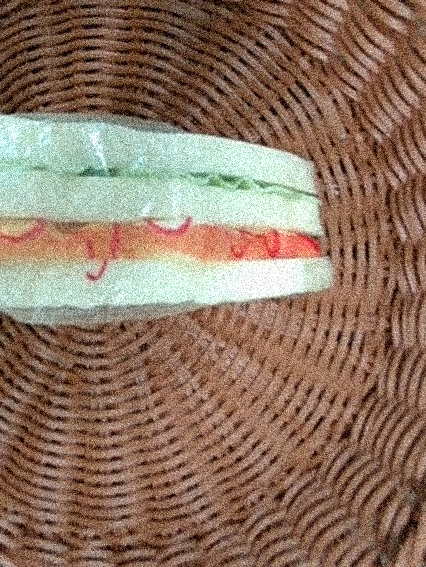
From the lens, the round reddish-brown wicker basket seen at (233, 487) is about 24.6 cm away.
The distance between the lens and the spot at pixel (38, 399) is 25.3 cm.
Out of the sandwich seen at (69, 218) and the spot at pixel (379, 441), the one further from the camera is the spot at pixel (379, 441).
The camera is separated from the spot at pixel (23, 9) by 24.9 cm.
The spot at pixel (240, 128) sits 23.6 cm from the camera.
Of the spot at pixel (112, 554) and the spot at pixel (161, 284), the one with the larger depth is the spot at pixel (112, 554).
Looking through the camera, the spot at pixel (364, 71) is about 22.0 cm away.
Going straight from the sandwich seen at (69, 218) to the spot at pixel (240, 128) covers 10.4 cm.
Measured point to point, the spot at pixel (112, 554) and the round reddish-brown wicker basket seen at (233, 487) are 5.4 cm apart.
